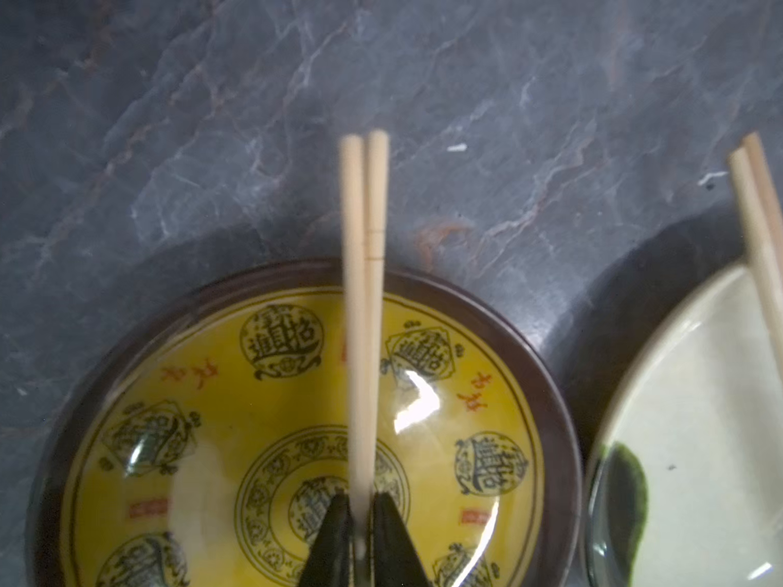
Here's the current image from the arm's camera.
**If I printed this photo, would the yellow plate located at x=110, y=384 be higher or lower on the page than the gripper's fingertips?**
higher

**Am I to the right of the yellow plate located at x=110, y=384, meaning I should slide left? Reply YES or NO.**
YES

